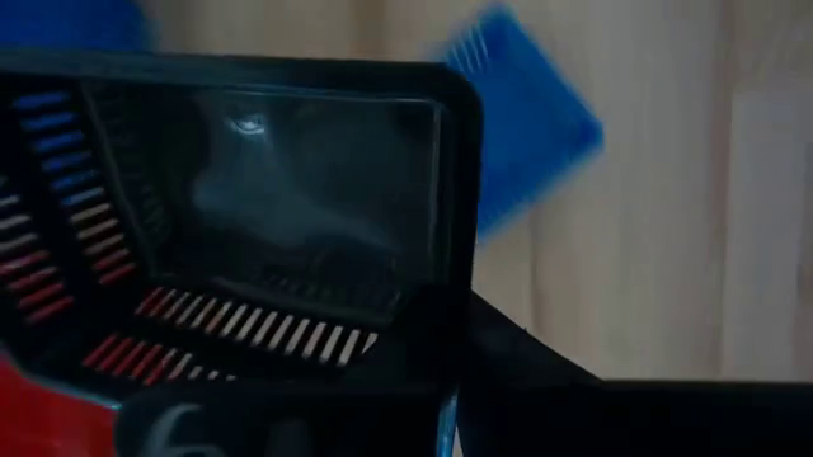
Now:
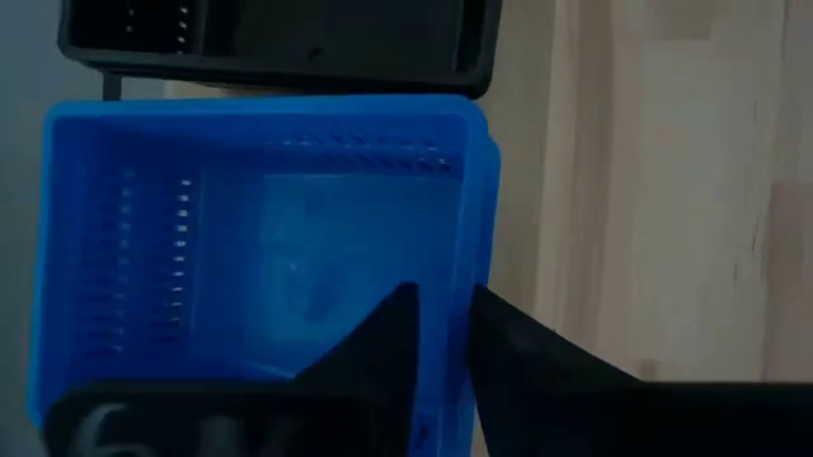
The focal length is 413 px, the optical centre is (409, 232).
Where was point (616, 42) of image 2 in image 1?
out of view
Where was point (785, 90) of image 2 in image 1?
out of view
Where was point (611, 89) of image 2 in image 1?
out of view
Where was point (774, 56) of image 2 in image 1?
out of view
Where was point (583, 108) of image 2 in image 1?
out of view
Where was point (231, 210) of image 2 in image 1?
out of view
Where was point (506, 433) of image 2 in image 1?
on the gripper
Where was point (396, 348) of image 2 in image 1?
on the gripper
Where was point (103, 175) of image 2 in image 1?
out of view
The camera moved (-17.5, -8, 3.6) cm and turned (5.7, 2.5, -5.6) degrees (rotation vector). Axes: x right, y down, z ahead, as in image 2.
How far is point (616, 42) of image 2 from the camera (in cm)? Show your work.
In image 1: out of view, so can't triangulate
Estimated depth ≈ 30.9 cm
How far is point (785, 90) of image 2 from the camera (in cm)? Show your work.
In image 1: out of view, so can't triangulate
Estimated depth ≈ 29.0 cm
